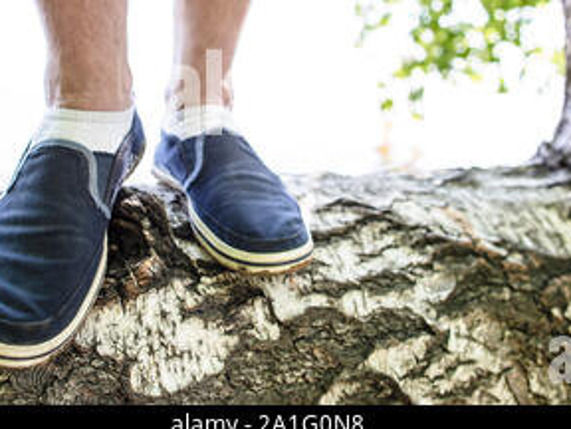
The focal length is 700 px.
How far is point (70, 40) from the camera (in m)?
0.575
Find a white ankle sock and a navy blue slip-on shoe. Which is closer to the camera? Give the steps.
White ankle sock: pixel (86, 128), depth: about 60.6 cm
Navy blue slip-on shoe: pixel (42, 251), depth: about 54.3 cm
Comparison: 54.3 < 60.6
Closer to the camera: navy blue slip-on shoe
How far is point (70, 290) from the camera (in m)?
0.532
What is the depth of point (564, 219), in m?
0.760
